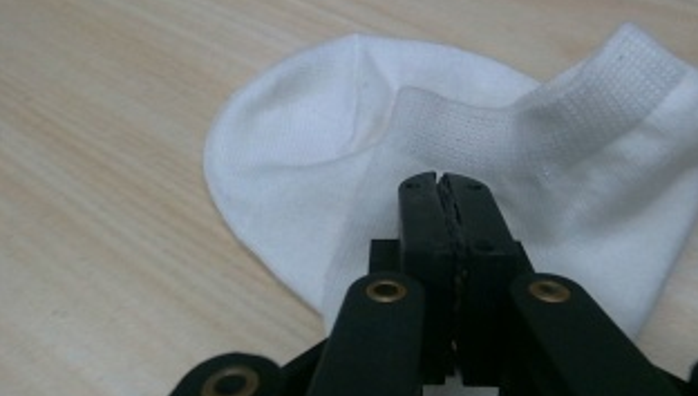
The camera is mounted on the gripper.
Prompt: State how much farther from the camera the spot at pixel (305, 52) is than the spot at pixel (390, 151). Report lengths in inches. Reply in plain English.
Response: About 1.4 inches further away.

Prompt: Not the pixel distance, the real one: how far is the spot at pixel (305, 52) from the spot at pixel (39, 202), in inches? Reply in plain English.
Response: Somewhere around 3.3 inches.

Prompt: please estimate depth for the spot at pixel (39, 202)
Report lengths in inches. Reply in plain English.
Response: Roughly 5.5 inches.

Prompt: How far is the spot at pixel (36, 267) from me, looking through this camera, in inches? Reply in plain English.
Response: About 5.2 inches.

